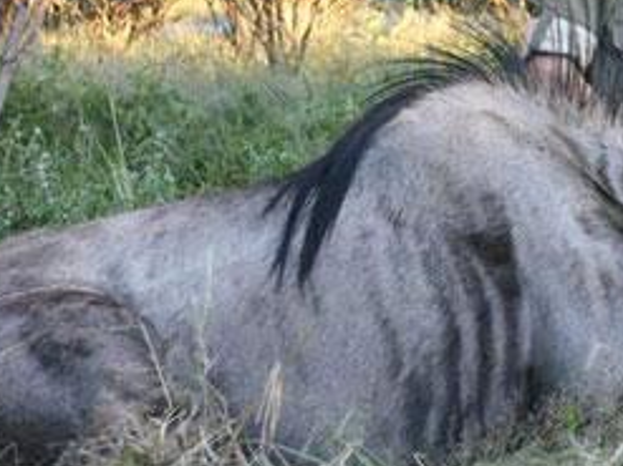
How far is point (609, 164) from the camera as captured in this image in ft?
11.1

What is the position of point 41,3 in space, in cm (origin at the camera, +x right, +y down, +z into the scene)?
(-111, -95, 560)

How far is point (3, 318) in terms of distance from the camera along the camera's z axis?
9.95 feet

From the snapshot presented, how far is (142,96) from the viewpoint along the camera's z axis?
6.28 m

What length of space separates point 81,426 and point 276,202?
729mm

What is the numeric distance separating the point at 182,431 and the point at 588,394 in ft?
3.12

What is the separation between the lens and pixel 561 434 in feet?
9.58

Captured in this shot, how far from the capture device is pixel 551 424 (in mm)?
3001

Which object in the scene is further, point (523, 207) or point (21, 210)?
point (21, 210)

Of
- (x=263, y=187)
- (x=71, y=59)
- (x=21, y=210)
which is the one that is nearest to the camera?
(x=263, y=187)

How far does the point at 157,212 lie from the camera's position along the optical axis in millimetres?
3371

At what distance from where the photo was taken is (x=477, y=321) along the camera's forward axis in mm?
3067

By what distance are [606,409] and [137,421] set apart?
1.06 m

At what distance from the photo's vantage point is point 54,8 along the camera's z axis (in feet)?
36.4

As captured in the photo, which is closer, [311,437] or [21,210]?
[311,437]

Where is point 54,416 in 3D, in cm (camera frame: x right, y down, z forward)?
(-54, 39, 292)

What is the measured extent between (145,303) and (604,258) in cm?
109

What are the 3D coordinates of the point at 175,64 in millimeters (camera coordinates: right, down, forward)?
(-798, -1002, 7919)

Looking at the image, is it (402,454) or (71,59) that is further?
(71,59)

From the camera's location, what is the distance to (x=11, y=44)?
5.50m

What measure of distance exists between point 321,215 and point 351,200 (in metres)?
0.10

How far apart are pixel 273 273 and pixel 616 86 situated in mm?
1120

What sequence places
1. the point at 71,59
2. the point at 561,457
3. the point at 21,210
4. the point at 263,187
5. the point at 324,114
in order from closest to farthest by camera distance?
the point at 561,457, the point at 263,187, the point at 21,210, the point at 324,114, the point at 71,59
